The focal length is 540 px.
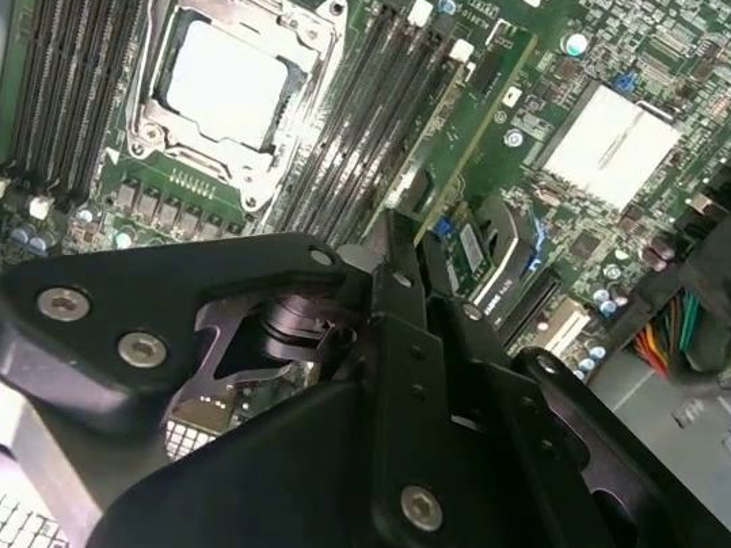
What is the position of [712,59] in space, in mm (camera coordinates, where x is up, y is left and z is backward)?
(89, -144, -220)

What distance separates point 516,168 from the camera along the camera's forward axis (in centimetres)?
24.6

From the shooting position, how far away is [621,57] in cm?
22.1

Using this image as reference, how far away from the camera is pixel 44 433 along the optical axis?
0.069m

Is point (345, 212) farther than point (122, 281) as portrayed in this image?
Yes

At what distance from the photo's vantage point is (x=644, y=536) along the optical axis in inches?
3.65

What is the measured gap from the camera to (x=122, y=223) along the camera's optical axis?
264 millimetres

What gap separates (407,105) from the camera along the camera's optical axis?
231mm

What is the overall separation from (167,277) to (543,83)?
7.62 inches

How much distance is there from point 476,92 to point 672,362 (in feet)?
0.485

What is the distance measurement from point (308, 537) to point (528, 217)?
0.219 meters

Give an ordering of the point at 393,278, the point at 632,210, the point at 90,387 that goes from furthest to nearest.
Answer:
1. the point at 632,210
2. the point at 393,278
3. the point at 90,387

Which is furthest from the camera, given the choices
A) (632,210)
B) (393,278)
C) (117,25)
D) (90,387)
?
(632,210)

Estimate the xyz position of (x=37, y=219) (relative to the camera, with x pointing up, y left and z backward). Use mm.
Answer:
(27, 163, -264)

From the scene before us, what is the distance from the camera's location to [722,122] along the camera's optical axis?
233mm

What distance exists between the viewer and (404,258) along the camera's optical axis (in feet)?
0.469

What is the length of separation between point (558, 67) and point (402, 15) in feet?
0.224

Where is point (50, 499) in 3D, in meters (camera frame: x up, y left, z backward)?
(-0.030, 0.042, -0.071)

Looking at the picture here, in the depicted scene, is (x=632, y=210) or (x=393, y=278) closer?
(x=393, y=278)

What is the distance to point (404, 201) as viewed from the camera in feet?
0.832

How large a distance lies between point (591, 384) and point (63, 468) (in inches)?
11.26

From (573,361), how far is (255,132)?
0.662 feet

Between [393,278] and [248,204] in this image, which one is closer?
[393,278]
